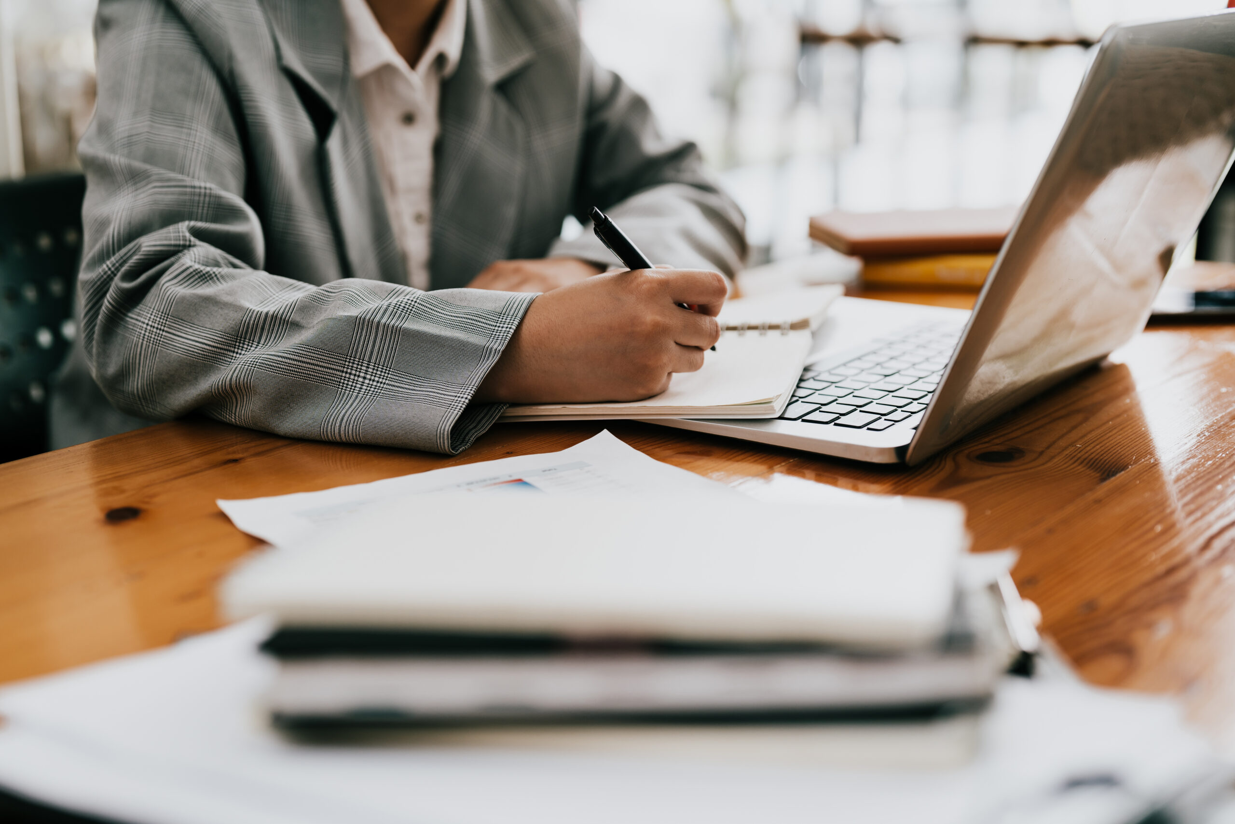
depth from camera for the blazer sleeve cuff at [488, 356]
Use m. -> About 0.67 meters.
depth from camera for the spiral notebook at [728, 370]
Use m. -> About 0.73 meters.
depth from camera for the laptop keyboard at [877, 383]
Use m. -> About 0.71 meters.
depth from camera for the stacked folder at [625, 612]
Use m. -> About 0.37 meters.
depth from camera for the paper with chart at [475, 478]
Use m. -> About 0.60 meters.
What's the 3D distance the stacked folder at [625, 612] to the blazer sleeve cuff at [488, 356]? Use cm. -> About 32 centimeters.
